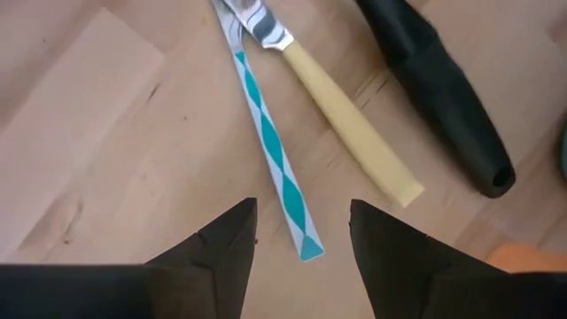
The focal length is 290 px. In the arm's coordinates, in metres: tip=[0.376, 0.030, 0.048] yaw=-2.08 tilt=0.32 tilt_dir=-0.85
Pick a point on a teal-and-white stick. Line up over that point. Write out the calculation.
Teal-and-white stick: at (270, 151)
Where the gripper would land: (290, 191)
Gap right in the image ≈ -0.011 m
Gap up in the image ≈ 0.021 m
Image right, in the arm's axes = (cos(yaw), sin(yaw)) = (cos(-2.08), sin(-2.08)) = (-0.487, -0.873)
Image up, in the arm's axes = (-sin(yaw), cos(yaw)) = (0.873, -0.487)
Move = gap right · image right + gap up · image up = -0.011 · (-0.487, -0.873) + 0.021 · (0.873, -0.487) = (0.024, -0.001) m
New position = tip + move = (0.376, 0.030) + (0.024, -0.001) = (0.400, 0.029) m
Distance to move = √(0.024² + (-0.001)²) = 0.024 m
Lined up before moving (within 0.02 m)? 0.024 ≥ 0.02, so no
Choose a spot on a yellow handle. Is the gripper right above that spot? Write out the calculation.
Yellow handle: at (350, 133)
Where the gripper would land: (290, 191)
Gap right in the image ≈ 0.033 m
Gap up in the image ≈ 0.032 m
Image right, in the arm's axes = (cos(yaw), sin(yaw)) = (cos(-2.08), sin(-2.08)) = (-0.487, -0.873)
Image up, in the arm's axes = (-sin(yaw), cos(yaw)) = (0.873, -0.487)
Move = gap right · image right + gap up · image up = 0.033 · (-0.487, -0.873) + 0.032 · (0.873, -0.487) = (0.012, -0.044) m
New position = tip + move = (0.376, 0.030) + (0.012, -0.044) = (0.388, -0.014) m
Distance to move = √(0.012² + (-0.044)²) = 0.046 m
Lined up (within 0.02 m)? 0.046 ≥ 0.02, so no
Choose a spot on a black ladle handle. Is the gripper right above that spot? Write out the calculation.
Black ladle handle: at (443, 89)
Where the gripper would land: (290, 191)
Gap right in the image ≈ 0.077 m
Gap up in the image ≈ 0.055 m
Image right, in the arm's axes = (cos(yaw), sin(yaw)) = (cos(-2.08), sin(-2.08)) = (-0.487, -0.873)
Image up, in the arm's axes = (-sin(yaw), cos(yaw)) = (0.873, -0.487)
Move = gap right · image right + gap up · image up = 0.077 · (-0.487, -0.873) + 0.055 · (0.873, -0.487) = (0.011, -0.094) m
New position = tip + move = (0.376, 0.030) + (0.011, -0.094) = (0.387, -0.064) m
Distance to move = √(0.011² + (-0.094)²) = 0.095 m
Lined up (within 0.02 m)? 0.095 ≥ 0.02, so no
